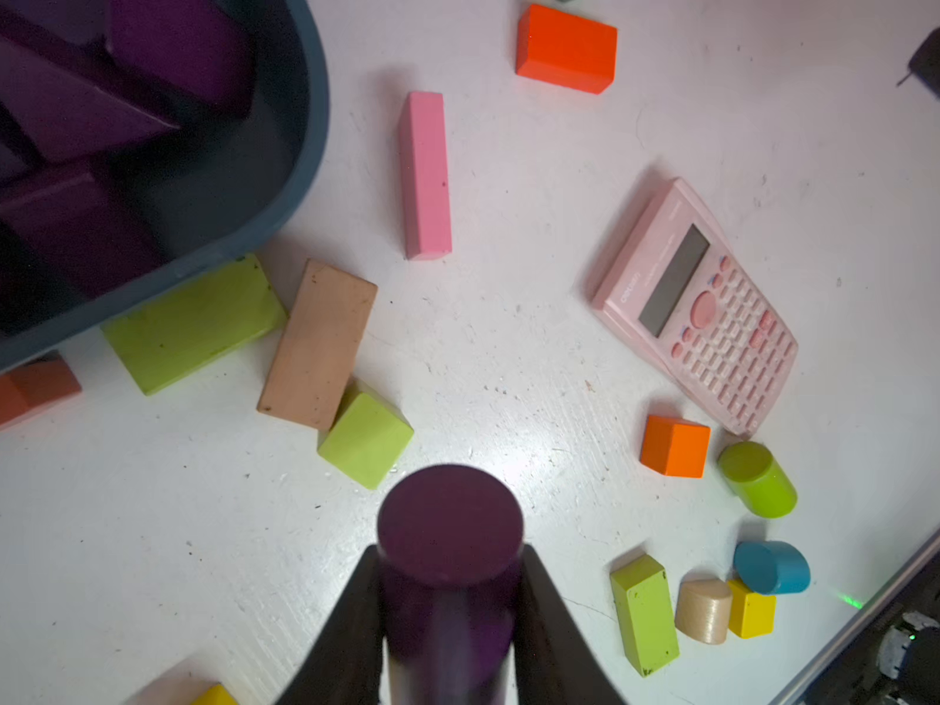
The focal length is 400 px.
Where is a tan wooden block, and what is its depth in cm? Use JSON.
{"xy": [317, 345], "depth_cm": 15.2}
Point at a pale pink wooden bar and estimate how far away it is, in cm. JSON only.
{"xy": [426, 178], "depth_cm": 16.1}
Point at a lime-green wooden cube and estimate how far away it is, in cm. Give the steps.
Position in the image: (367, 436)
Edge pixels: (340, 470), (387, 400)
Apparent size = sqrt((387 - 340)**2 + (470 - 400)**2) = 84 px
Physical size ~ 3.2 cm
Depth = focal length * physical size / apparent size = 400 * 3.2 / 84 = 15.2 cm
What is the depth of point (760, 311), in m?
0.24
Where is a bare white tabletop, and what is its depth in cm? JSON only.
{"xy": [488, 318], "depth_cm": 20.2}
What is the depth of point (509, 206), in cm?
20.0
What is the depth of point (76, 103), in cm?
12.2
